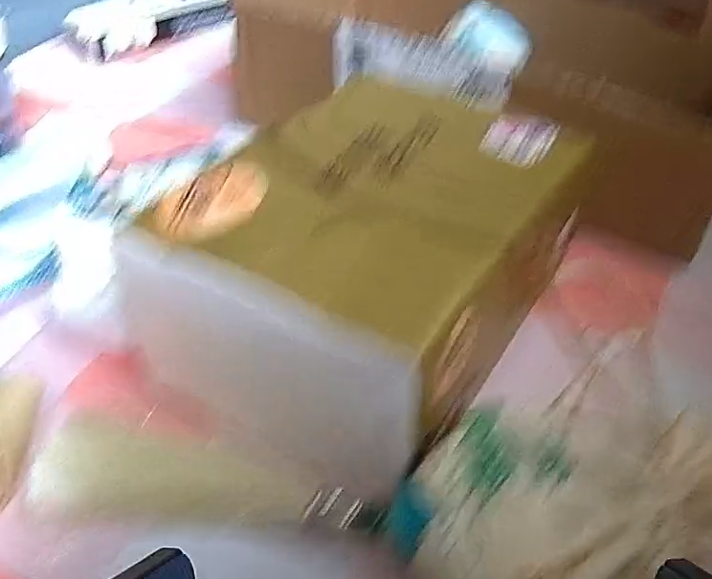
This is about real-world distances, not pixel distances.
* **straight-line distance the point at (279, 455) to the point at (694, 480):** 11.4 cm
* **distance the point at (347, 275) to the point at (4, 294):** 15.9 cm
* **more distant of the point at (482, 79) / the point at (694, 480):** the point at (482, 79)
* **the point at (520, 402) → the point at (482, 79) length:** 13.1 cm
